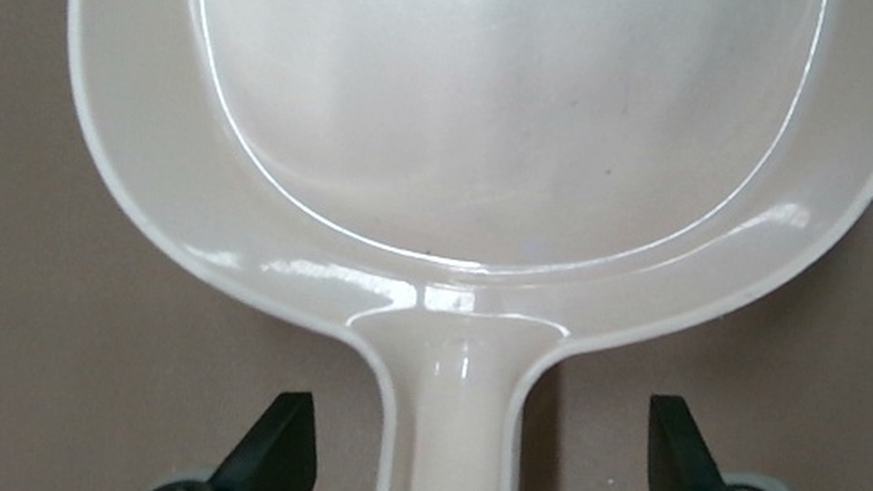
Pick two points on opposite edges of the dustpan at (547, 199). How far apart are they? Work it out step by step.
True size ≈ 18.2 cm
Edges: (110, 188), (862, 208)
Apparent size = √((862 - 110)² + (208 - 188)²) = 752 px
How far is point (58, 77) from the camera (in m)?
0.23
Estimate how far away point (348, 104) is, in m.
0.22
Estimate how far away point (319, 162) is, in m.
0.21
